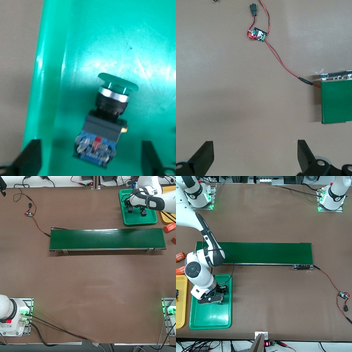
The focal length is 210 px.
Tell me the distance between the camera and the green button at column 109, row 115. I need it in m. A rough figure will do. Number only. 0.19
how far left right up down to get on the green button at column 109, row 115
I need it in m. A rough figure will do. right: 0.01, up: 0.02
